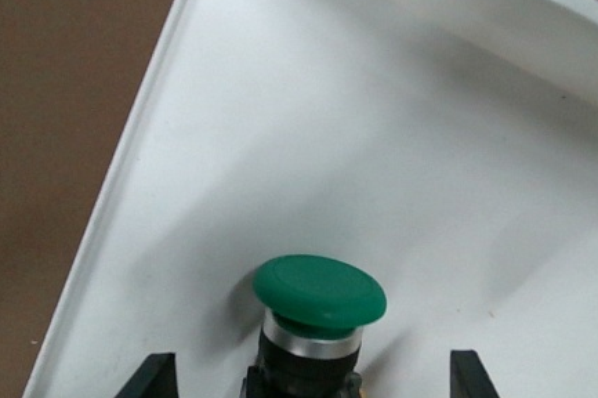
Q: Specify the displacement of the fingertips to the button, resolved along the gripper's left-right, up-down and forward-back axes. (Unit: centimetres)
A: Shift 0.3 cm right, 2.7 cm up and 1.7 cm back.
